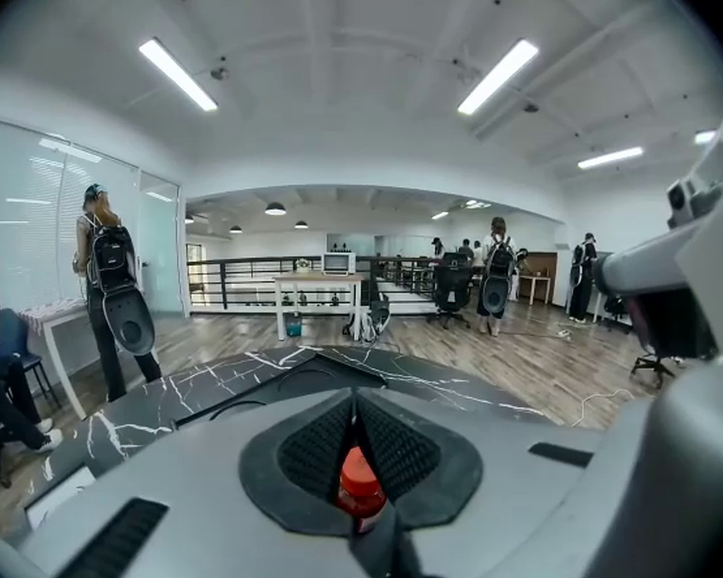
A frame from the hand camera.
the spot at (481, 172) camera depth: 3.09 m
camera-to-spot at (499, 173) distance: 3.13 m
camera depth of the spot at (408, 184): 2.99 m
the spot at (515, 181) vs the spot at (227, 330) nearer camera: The spot at (227, 330)
